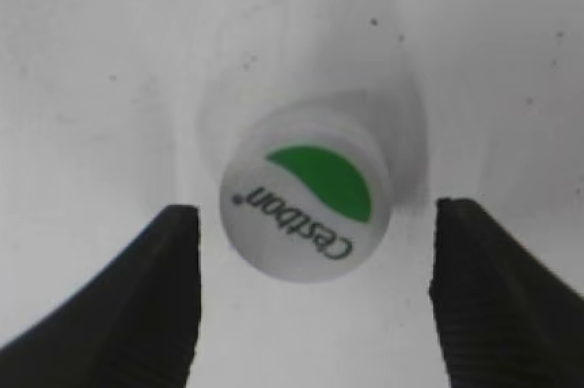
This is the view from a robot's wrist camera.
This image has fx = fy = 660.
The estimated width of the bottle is 1.2 inches.
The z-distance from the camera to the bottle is 4.4 inches.
